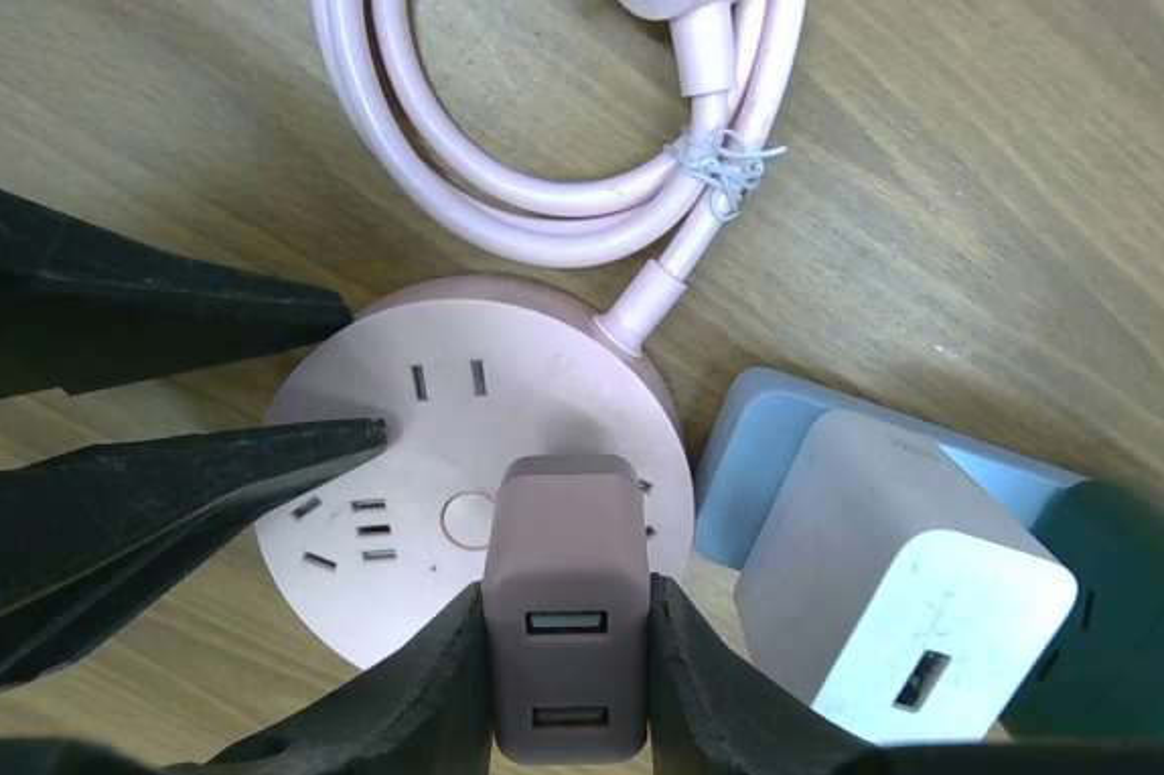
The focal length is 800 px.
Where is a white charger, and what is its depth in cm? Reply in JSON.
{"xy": [903, 581], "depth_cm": 13.0}
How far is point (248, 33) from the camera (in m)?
0.168
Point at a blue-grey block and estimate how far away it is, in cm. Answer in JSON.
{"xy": [751, 457], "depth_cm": 18.4}
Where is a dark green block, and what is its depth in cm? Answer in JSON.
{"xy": [1144, 611], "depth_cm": 14.9}
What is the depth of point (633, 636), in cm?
12.6
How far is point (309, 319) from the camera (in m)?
0.163
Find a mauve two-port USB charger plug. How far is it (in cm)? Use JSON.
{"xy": [570, 556], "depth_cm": 12.4}
